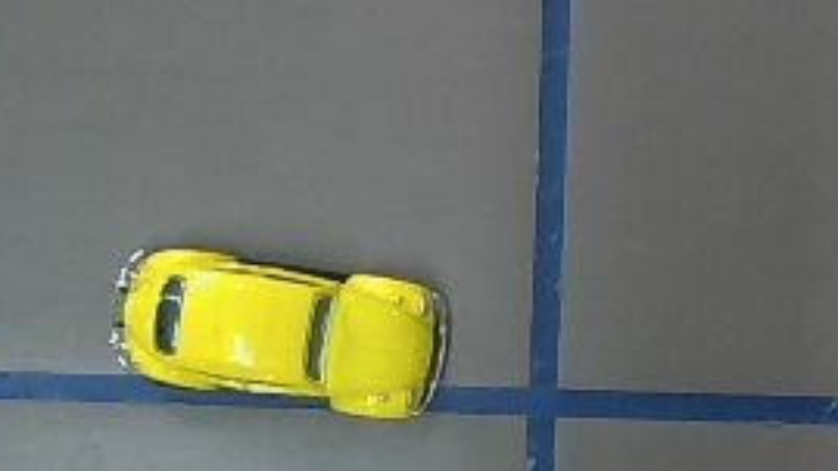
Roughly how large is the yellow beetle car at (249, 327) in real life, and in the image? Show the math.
Actual size ≈ 11.2 cm
Edge pixels: (116, 309), (443, 355)
Size in pixels = sqrt((443 - 116)^2 + (355 - 309)^2) = 330 px
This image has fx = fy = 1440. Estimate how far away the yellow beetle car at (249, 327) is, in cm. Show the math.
Distance = focal length * actual size / size in pixels = 1440 * 11.2 / 330 = 48.9 cm
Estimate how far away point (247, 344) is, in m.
0.472
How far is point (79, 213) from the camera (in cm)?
51.0
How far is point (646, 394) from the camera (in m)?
0.507
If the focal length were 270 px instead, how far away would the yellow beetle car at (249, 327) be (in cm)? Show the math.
Distance = focal length * actual size / size in pixels = 270 * 11.2 / 330 = 9.2 cm
